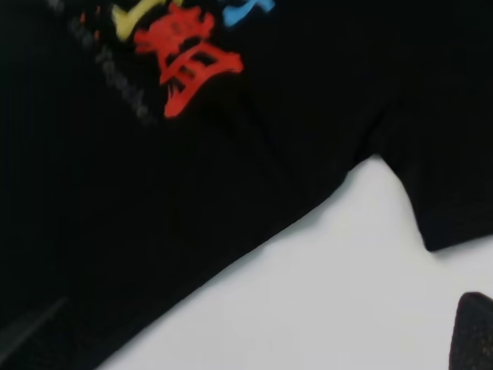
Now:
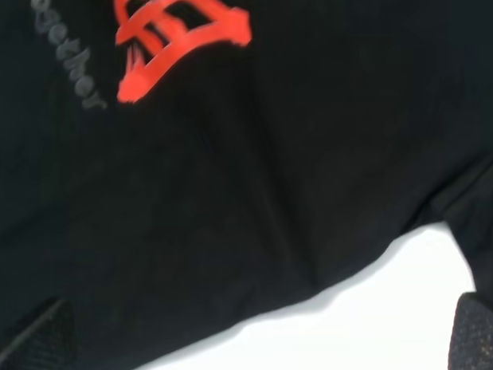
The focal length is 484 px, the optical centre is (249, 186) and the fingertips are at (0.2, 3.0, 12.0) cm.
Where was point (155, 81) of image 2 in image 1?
[187, 101]
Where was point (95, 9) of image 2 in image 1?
[145, 65]
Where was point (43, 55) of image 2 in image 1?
[111, 98]
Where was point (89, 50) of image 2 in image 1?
[143, 90]
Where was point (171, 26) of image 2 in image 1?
[194, 67]
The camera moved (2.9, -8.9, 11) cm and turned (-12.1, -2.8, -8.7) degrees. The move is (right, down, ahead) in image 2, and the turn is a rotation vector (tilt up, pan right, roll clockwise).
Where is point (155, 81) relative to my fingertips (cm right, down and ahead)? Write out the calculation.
Match in image 1: (187, 101)
Lens distortion: small
Corrected for the turn = (187, 101) rotated by (12.1, 2.8, 8.7) degrees = (230, -16)
Parallax in y = -16 - 81 = -97 px
Pixels from centre = -16 - 186 = -202 px
Depth = (focal length * move down - pixels from centre * move ahead) / parallax = (484 * (-8.9) - (-202) * 11) / (-97) = (-4307.6 - (-2222)) / (-97) = -2085.6 / (-97) = 21.5 cm
Right of the camera = (x - centre x) * depth / focal length = (155 - 249) * 21.5 / 484 = -4.2 cm
Down from the camera = (y - centre y) * depth / focal length = (81 - 186) * 21.5 / 484 = -4.7 cm
Offset = (right, down, depth) - fingertips = (-4.2, -4.7, 21.5) - (0.2, 3.0, 12.0) = (-4.4, -7.7, 9.5) cm
Between the fingers? no
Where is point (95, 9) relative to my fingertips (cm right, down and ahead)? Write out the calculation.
Match in image 1: (145, 65)
Lens distortion: small
Corrected for the turn = (145, 65) rotated by (12.1, 2.8, 8.7) degrees = (191, -64)
Parallax in x = 191 - 95 = 96 px
Pixels from centre = 191 - 249 = -58 px
Depth = (focal length * move right - pixels from centre * move ahead) / parallax = (484 * 2.9 - (-58) * 11) / 96 = (1403.6 - (-638)) / 96 = 2041.6 / 96 = 21.3 cm
Right of the camera ≈ -6.7 cm
Down from the camera ≈ -7.6 cm
Offset = (right, down, depth) - fingertips = (-6.7, -7.6, 21.3) - (0.2, 3.0, 12.0) = (-6.9, -10.6, 9.3) cm
Between the fingers? no
